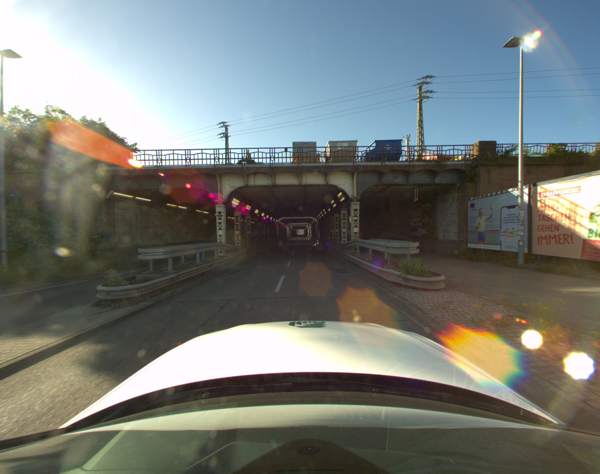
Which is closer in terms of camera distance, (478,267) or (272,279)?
(272,279)

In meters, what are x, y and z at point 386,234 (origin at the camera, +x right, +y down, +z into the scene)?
(8.97, -0.14, 24.57)

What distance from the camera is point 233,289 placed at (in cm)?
711

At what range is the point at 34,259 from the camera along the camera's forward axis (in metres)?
9.58

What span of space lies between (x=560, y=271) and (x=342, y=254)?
9280 millimetres

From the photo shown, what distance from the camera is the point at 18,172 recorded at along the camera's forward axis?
39.6 ft

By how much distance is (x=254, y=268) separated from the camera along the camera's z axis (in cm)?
1204

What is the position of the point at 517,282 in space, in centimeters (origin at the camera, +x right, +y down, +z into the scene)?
(598, 128, 629)

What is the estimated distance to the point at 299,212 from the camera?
30761 millimetres

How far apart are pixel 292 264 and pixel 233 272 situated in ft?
10.6

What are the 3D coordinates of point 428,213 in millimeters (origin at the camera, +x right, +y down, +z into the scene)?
(8872, -1524, 16029)

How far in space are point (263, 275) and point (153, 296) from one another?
399 cm

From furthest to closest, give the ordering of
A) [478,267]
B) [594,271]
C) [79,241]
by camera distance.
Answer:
[79,241] > [478,267] > [594,271]

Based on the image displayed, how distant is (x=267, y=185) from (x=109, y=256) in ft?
30.4

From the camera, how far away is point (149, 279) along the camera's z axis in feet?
21.6

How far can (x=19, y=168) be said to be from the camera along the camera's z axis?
1214 centimetres

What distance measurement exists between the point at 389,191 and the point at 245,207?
35.4 feet

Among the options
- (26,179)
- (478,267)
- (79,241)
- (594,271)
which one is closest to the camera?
(594,271)

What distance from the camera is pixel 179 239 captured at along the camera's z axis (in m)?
19.9

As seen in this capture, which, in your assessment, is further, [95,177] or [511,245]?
[95,177]

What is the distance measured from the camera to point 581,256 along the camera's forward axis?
714cm

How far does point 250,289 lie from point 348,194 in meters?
8.59
